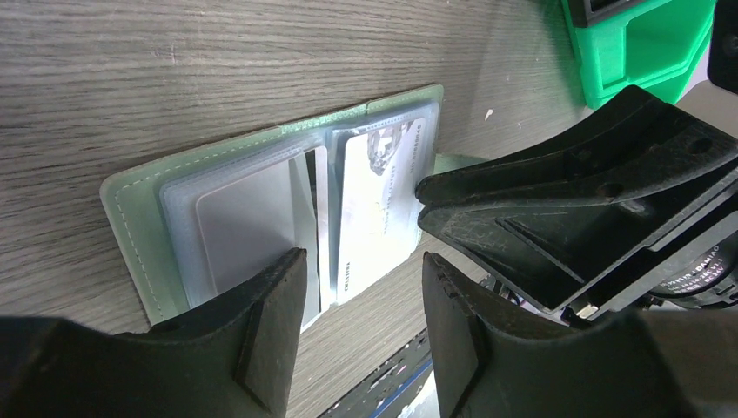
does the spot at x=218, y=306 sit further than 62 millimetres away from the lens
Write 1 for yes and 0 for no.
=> 1
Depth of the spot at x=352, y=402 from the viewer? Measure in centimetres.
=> 28.3 centimetres
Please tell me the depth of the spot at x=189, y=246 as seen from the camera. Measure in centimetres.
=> 12.0 centimetres
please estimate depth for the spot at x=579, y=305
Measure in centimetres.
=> 17.7 centimetres
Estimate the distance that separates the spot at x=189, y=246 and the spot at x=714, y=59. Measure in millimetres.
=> 239 millimetres
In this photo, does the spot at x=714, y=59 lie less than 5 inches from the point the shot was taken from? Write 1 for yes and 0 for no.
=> 0
